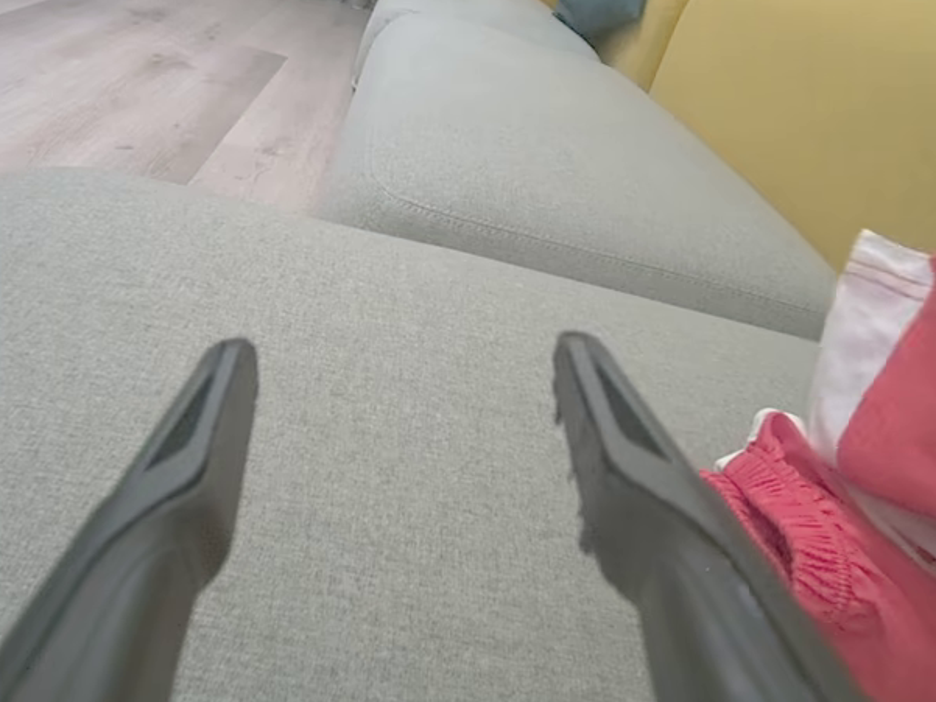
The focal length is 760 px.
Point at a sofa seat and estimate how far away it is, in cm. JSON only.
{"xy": [514, 161], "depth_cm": 78.4}
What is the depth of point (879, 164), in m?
0.874
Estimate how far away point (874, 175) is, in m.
0.880
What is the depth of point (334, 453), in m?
0.302
